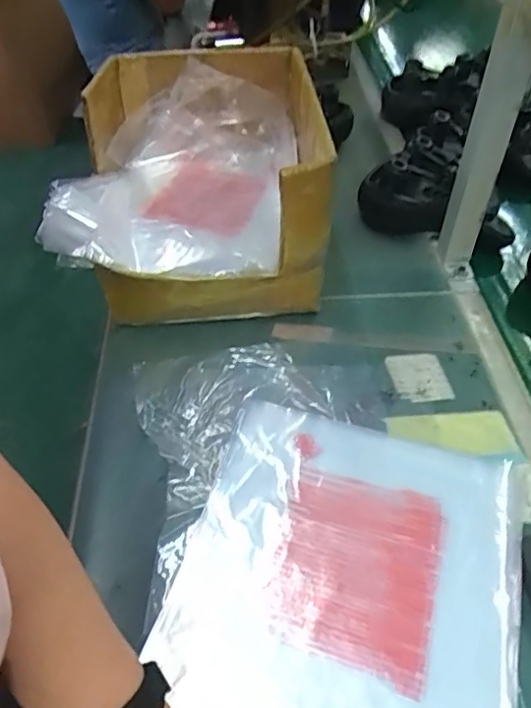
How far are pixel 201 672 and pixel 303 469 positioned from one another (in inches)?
8.91

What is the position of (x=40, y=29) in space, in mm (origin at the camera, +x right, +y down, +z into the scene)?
(-687, -991, 1710)

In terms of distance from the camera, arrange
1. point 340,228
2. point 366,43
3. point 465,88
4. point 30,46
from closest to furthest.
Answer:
point 340,228 < point 465,88 < point 366,43 < point 30,46

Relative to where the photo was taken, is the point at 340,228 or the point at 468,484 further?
the point at 340,228

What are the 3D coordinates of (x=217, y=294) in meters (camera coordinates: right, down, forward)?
(-0.063, -0.078, 0.734)

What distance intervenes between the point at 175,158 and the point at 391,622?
0.76m

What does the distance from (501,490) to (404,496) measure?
0.351 feet

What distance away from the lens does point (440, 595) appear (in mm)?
537

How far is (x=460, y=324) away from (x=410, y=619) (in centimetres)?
40.4

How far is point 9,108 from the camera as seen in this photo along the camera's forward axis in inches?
73.97

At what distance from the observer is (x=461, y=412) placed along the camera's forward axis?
2.218 ft

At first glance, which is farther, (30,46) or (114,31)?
(30,46)

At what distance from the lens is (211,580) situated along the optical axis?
1.774 feet

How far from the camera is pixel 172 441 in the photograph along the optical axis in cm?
63.4

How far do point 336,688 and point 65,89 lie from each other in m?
1.92

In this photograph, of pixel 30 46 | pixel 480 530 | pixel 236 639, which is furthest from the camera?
pixel 30 46

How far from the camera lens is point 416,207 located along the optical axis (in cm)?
86.2

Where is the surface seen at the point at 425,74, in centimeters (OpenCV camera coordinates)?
(29.8, -52.1, 104.2)

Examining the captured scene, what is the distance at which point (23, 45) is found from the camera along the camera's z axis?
5.750 ft

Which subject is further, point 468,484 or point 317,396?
point 317,396

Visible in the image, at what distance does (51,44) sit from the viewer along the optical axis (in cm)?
172.7

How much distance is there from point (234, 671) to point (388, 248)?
2.133 ft

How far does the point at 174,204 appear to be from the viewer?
86.2cm
